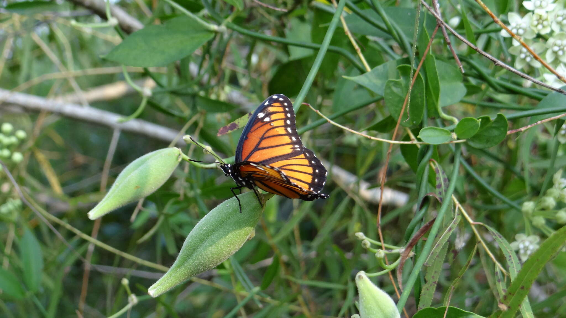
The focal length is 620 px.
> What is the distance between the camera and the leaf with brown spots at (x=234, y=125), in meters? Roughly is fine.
About 0.29 m.
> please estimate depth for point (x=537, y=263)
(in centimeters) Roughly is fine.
About 24 cm.
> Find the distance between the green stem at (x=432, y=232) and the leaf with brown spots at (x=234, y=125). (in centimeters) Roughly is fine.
About 10 cm.
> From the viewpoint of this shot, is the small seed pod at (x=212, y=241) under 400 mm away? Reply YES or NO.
YES.
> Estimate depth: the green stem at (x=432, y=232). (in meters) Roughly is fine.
About 0.25 m.
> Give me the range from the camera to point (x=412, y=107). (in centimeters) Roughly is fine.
About 29 cm.
